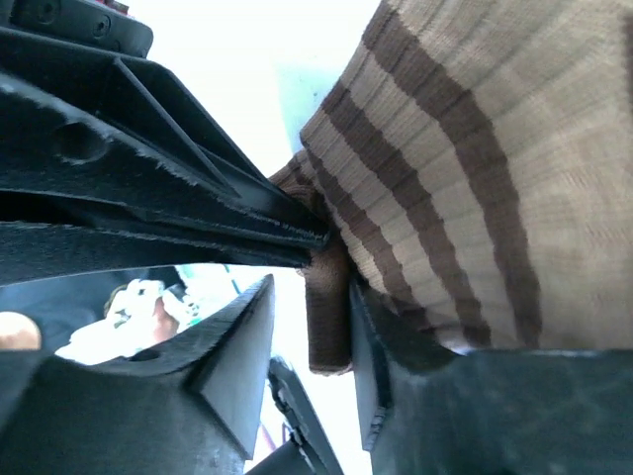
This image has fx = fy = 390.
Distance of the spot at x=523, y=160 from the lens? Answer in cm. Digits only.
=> 6.9
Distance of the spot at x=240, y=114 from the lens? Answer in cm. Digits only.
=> 18.1
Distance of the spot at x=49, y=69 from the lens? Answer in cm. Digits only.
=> 8.5
